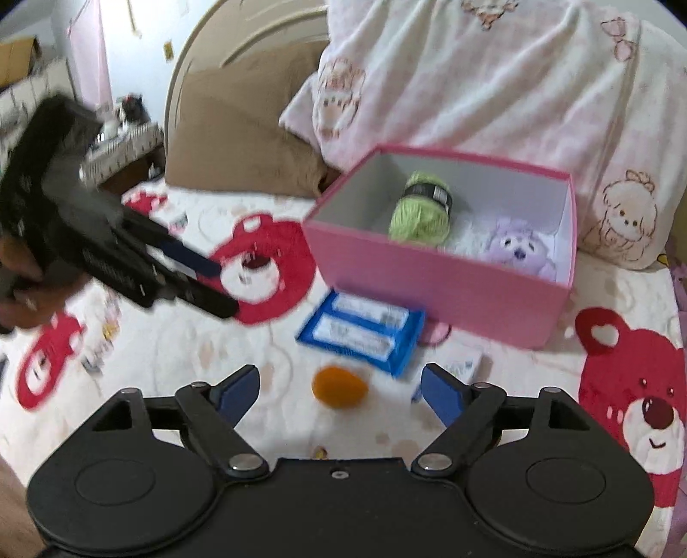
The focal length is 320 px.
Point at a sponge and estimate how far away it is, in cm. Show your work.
Pixel: (340, 386)
Endpoints: (313, 378), (364, 399)
Apparent span = √((364 - 313)² + (399 - 378)²) = 55 px
Physical span ≈ 5.3 cm
Distance = focal length · physical span / apparent span = 320 · 5.3 / 55 = 30.8 cm
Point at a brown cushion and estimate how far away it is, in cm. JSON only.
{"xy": [241, 138], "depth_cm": 59.2}
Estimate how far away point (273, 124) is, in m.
0.536
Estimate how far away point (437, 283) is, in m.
0.293
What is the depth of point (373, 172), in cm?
44.2
